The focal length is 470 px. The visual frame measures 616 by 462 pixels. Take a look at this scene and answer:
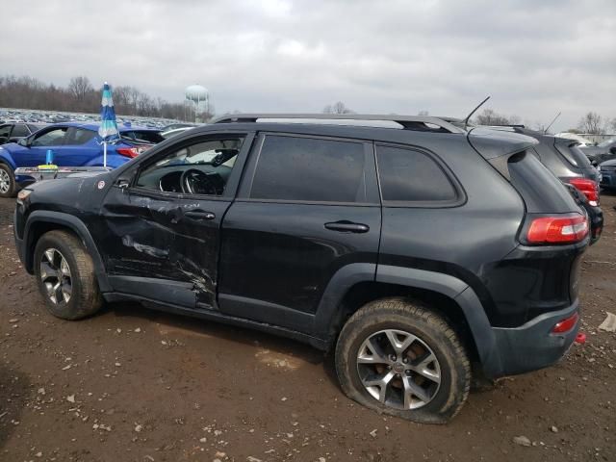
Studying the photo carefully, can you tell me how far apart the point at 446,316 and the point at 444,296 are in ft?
0.48

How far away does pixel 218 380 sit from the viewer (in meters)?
3.26

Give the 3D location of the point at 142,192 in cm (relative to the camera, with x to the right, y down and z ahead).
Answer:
(-127, -30, 362)

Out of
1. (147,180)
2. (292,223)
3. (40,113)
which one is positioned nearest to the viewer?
(292,223)

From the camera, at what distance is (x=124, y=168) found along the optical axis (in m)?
3.73

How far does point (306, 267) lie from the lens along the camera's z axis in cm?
297

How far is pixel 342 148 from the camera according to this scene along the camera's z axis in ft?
9.95

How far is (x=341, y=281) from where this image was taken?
287cm

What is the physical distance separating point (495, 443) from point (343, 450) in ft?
2.94

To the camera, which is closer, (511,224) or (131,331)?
(511,224)

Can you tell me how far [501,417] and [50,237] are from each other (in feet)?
12.3

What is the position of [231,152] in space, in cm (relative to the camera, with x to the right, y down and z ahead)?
(-59, -60, 359)

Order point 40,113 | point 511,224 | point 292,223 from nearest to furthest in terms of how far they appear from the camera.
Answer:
point 511,224
point 292,223
point 40,113

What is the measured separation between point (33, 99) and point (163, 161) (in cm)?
6674

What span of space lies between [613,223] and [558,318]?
834 cm

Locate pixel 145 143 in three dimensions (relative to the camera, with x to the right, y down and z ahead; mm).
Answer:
(-3376, -1813, 9773)

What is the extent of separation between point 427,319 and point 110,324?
276 centimetres

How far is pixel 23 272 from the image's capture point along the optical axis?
17.4 feet

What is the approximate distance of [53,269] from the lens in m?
4.08

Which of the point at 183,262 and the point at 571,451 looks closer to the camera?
the point at 571,451

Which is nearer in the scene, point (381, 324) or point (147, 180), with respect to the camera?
point (381, 324)

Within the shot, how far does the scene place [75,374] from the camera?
129 inches

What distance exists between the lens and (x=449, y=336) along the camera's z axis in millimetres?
2721
